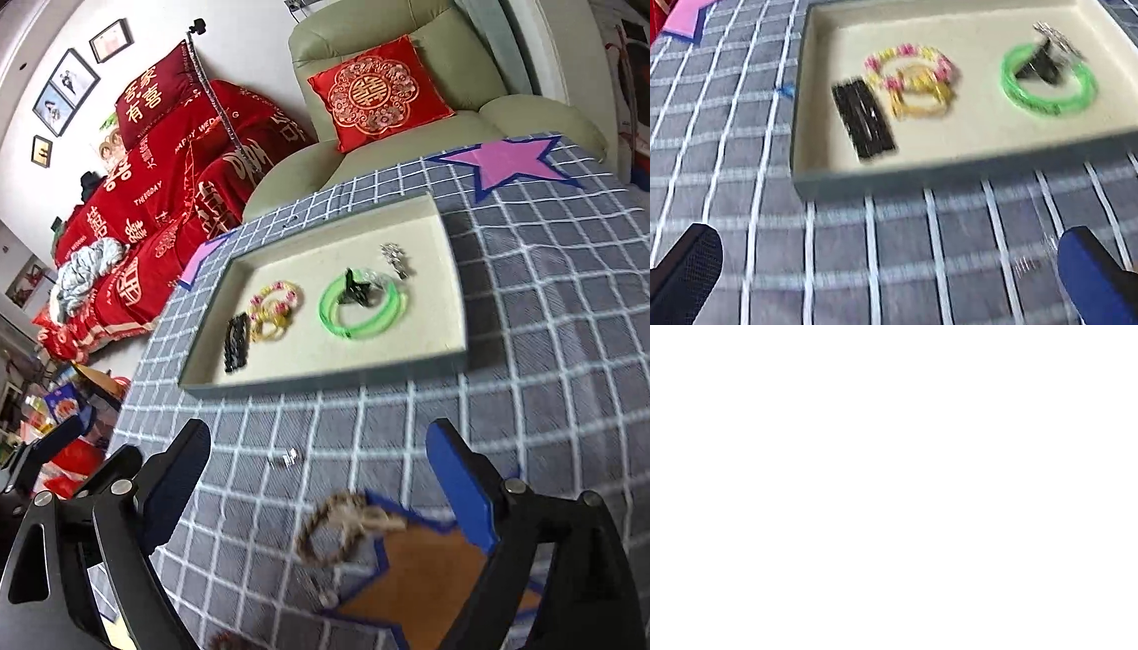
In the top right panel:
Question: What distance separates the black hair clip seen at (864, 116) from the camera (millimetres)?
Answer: approximately 302 mm

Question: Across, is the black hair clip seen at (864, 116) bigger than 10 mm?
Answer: yep

